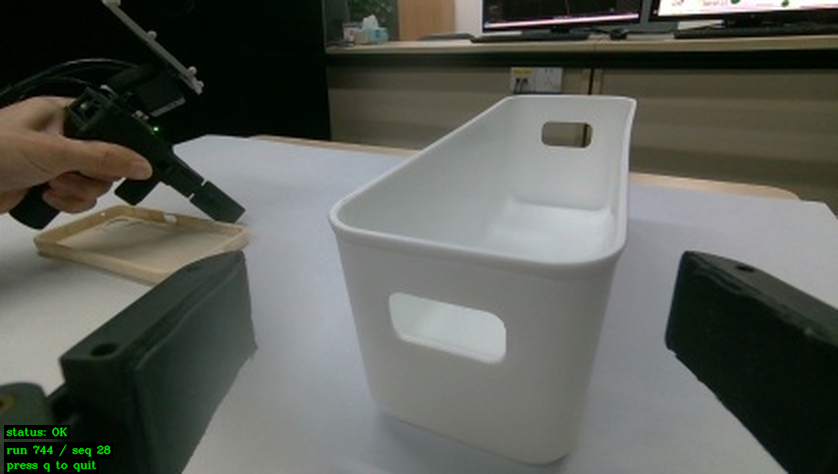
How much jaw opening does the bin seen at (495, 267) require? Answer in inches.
3.4 inches
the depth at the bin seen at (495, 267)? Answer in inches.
4.8 inches
